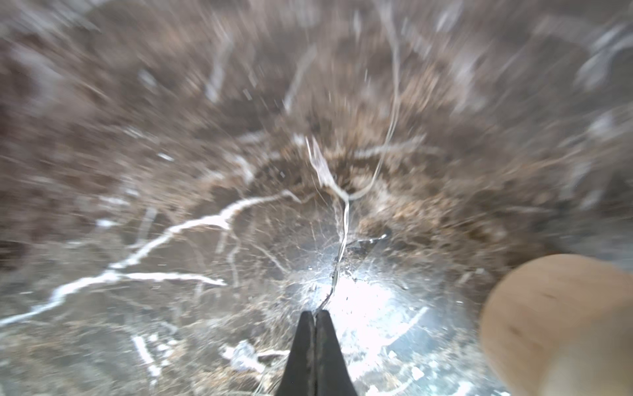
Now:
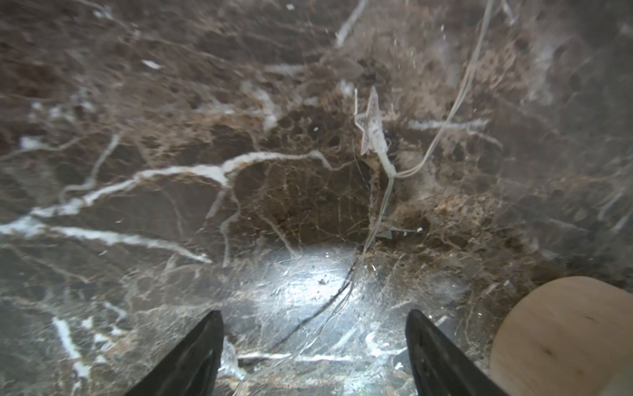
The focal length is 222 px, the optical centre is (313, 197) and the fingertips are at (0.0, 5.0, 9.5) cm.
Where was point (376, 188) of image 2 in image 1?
[338, 209]
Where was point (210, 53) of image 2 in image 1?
[201, 140]
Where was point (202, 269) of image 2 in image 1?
[221, 290]
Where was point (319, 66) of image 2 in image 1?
[276, 129]
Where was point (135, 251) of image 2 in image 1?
[175, 283]
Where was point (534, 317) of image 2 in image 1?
[505, 301]
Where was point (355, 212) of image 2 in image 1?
[326, 231]
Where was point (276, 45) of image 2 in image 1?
[243, 124]
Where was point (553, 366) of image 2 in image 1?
[520, 344]
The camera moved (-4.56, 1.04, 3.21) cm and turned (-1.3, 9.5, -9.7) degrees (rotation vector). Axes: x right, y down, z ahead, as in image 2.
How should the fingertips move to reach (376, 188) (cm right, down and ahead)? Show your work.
In image 1: (338, 209)
Lens distortion: small
Without the rotation = (338, 209) rotated by (1.3, -9.5, 9.7) degrees = (299, 205)
Disparity in x = 299 − 376 = -77 px
Pixels from centre = 299 − 313 = -14 px
Depth = (focal length × move right − pixels from centre × move ahead) / disparity = (222 × (-4.56) − (-14) × 3.21) / (-77) = (-1012.32 − (-44.94)) / (-77) = -967.38 / (-77) = 12.6 cm
Right of the camera = (x − centre x) × depth / focal length = (376 − 313) × 12.6 / 222 = 3.6 cm
Down from the camera = (y − centre y) × depth / focal length = (188 − 197) × 12.6 / 222 = -0.5 cm
From the fingertips = (right, down, depth) − fingertips = (3.6, -0.5, 12.6) − (0.0, 5.0, 9.5) = (3.6, -5.5, 3.1) cm
Between the fingers? no
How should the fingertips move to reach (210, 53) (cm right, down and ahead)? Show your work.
In image 1: (201, 140)
Lens distortion: small
Without the rotation = (201, 140) rotated by (1.3, -9.5, 9.7) degrees = (163, 105)
Disparity in y = 105 − 53 = 52 px
Pixels from centre = 105 − 197 = -92 px
Depth = (focal length × move down − pixels from centre × move ahead) / disparity = (222 × 1.04 − (-92) × 3.21) / 52 = (230.88 − (-295.32)) / 52 = 526.2 / 52 = 10.1 cm
Right of the camera ≈ -4.7 cm
Down from the camera ≈ -6.2 cm
From the fingertips = (right, down, depth) − fingertips = (-4.7, -6.2, 10.1) − (0.0, 5.0, 9.5) = (-4.7, -11.2, 0.6) cm
Between the fingers? no
